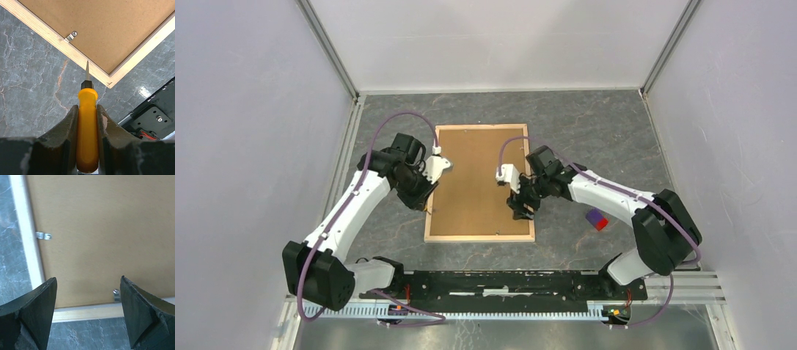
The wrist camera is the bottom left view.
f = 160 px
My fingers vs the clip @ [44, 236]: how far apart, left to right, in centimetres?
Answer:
Left: 5.6 centimetres
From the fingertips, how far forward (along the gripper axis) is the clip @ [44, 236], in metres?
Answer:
0.070 metres
